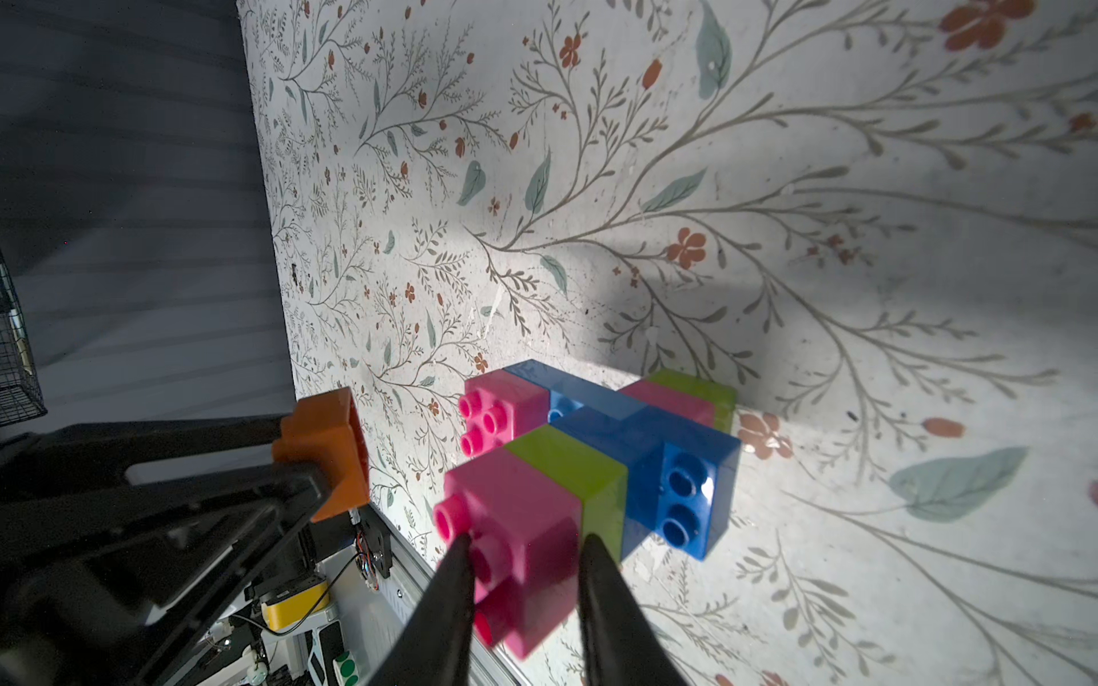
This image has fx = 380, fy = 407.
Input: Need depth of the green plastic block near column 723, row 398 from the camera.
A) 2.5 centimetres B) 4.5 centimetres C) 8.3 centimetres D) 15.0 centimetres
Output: D) 15.0 centimetres
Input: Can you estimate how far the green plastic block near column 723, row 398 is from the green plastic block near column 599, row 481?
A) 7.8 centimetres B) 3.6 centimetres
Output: A) 7.8 centimetres
